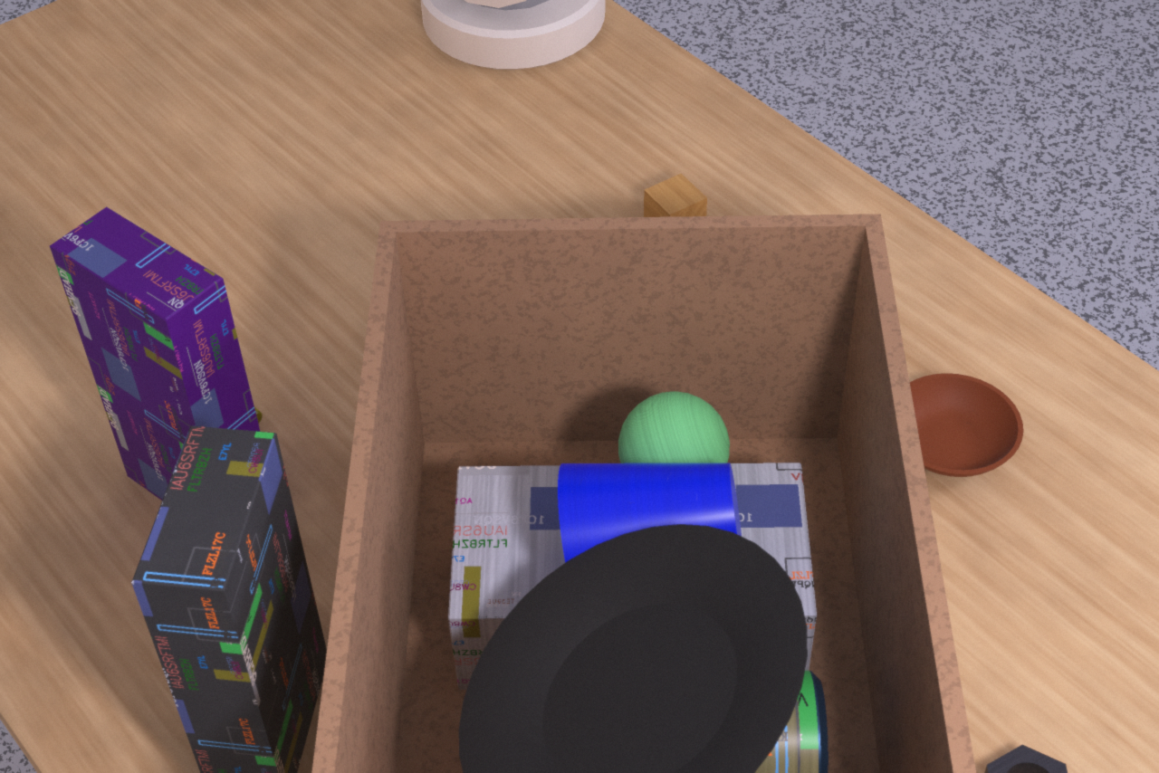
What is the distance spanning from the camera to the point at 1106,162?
2.139 m

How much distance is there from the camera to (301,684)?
2.825 feet

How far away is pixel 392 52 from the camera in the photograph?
1277mm

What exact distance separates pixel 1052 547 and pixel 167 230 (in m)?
0.604

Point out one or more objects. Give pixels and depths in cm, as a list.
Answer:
- ball (674, 432): 85.0 cm
- box (234, 604): 73.7 cm

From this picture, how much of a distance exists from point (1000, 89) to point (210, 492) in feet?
5.593

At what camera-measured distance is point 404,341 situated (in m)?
0.919

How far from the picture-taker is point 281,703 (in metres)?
0.826

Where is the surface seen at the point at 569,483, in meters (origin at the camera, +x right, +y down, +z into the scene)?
(-0.004, 0.046, 0.814)

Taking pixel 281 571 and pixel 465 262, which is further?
pixel 465 262

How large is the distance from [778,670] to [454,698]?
24.0 cm

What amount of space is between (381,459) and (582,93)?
1.611 feet

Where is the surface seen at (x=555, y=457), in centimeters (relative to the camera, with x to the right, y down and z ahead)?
(-1.4, 4.1, 100.2)

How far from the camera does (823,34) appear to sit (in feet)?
7.649

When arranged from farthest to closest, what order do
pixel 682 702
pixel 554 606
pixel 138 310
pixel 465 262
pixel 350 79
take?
pixel 350 79 > pixel 465 262 > pixel 138 310 > pixel 554 606 > pixel 682 702

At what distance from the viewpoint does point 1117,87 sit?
7.348ft

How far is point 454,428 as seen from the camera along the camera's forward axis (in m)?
1.003

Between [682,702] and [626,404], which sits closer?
[682,702]
